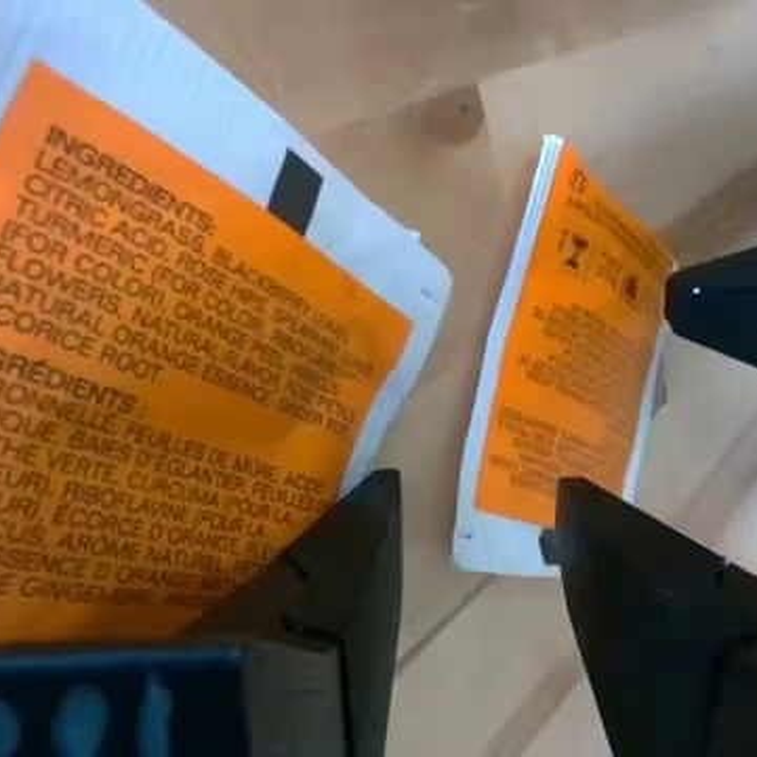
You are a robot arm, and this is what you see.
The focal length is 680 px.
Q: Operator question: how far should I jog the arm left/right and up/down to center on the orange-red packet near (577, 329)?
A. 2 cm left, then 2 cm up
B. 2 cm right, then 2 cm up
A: B. 2 cm right, then 2 cm up
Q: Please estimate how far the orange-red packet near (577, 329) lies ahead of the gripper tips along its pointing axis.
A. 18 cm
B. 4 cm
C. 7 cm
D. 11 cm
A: B. 4 cm
